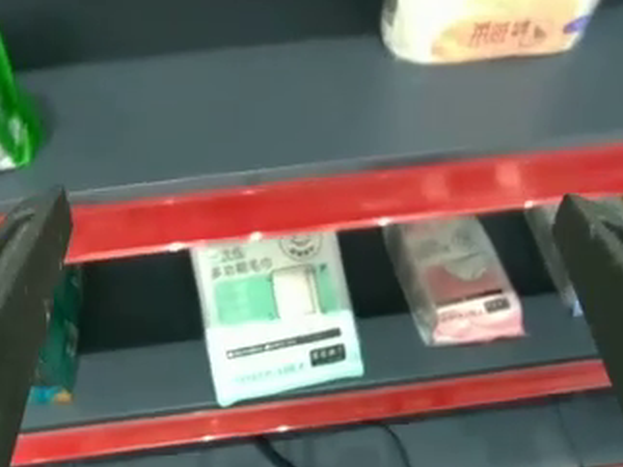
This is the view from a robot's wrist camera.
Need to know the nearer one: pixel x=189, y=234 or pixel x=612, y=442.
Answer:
Pixel x=189, y=234.
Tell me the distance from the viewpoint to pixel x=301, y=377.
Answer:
Approximately 0.739m.
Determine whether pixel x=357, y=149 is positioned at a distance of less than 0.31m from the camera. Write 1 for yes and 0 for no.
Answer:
0
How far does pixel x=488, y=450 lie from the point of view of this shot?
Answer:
Approximately 1.116m.
